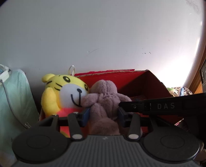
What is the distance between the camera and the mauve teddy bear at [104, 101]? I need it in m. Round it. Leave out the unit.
0.14
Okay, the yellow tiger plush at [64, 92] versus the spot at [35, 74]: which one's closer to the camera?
yellow tiger plush at [64, 92]
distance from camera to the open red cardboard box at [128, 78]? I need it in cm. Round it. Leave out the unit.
29
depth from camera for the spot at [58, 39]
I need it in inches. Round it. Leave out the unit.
10
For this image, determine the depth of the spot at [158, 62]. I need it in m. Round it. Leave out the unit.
0.36
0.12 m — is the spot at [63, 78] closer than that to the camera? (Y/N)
N
